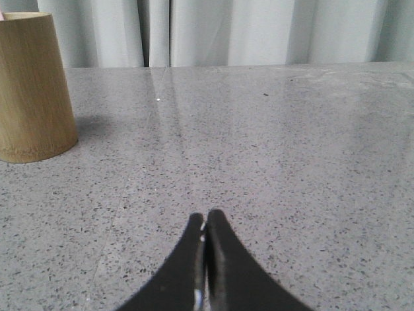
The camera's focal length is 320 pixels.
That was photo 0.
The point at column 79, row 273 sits 197 millimetres from the camera.
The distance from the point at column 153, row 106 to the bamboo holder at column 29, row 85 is 185 millimetres.
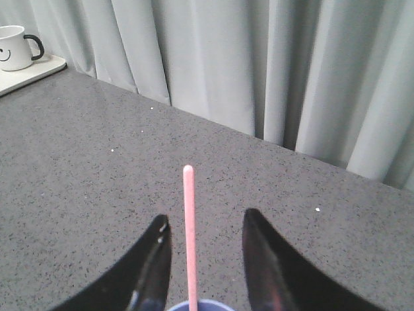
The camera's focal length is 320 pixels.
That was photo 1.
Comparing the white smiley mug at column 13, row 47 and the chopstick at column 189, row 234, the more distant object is the white smiley mug.
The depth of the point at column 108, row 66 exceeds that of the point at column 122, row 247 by 298 millimetres.
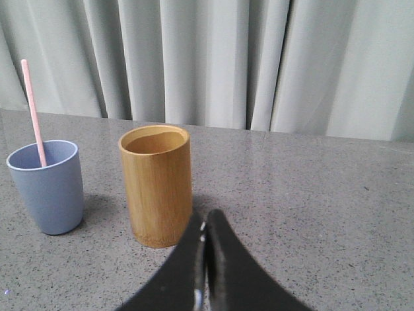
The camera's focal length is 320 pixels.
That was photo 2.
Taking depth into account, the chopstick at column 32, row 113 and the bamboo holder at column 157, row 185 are 198 millimetres apart.
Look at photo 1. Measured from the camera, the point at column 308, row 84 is 493 millimetres away.
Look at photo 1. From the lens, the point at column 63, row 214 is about 459 millimetres away.
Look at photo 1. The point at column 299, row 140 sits 553 millimetres from the camera.
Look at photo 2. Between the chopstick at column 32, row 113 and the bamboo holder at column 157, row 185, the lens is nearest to the bamboo holder.
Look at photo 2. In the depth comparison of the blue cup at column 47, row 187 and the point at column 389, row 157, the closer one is the blue cup at column 47, row 187.
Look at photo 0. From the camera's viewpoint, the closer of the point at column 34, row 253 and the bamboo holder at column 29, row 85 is the point at column 34, row 253.
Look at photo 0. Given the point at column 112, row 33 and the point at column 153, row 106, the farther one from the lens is the point at column 112, row 33.
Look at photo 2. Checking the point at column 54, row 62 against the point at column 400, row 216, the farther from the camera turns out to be the point at column 54, row 62.
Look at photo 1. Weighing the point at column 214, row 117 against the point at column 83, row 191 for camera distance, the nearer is the point at column 83, row 191.
